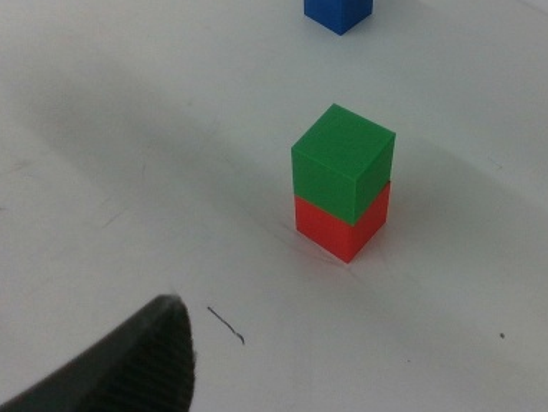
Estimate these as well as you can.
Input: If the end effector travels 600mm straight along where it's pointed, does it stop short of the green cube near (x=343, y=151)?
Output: nope
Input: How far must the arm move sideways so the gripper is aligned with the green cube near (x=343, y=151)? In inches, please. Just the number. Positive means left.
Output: 0.5
